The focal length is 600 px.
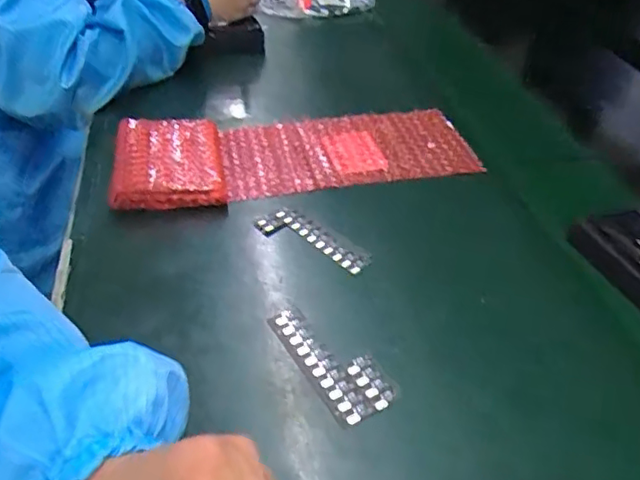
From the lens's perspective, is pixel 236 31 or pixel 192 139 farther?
pixel 236 31

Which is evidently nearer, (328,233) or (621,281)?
(621,281)

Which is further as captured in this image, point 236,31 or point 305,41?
point 305,41

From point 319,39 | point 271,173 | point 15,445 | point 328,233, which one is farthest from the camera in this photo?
point 319,39

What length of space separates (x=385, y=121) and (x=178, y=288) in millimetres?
300

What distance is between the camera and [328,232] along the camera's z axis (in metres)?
0.49

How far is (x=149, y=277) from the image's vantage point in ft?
1.50

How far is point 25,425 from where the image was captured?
270 millimetres

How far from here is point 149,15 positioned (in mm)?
678

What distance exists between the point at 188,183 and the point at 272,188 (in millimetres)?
75

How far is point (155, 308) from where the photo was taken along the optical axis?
43.9cm

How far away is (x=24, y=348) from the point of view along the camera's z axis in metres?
0.32

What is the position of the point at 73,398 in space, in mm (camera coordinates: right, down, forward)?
(-116, 74, 284)

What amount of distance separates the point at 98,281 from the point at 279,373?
170 millimetres

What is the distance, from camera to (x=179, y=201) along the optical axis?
51.0 cm

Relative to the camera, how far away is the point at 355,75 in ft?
2.79

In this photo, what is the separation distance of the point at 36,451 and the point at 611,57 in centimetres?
86.8

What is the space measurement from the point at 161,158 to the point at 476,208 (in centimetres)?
28.0

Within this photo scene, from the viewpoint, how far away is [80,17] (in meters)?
0.63

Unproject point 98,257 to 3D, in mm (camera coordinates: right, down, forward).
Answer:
(-174, 14, 476)

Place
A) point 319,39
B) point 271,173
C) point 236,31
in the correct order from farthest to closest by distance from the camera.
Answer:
point 319,39 > point 236,31 > point 271,173

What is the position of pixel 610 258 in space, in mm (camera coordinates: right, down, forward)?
(220, 14, 459)

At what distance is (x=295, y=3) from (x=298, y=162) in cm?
44.3
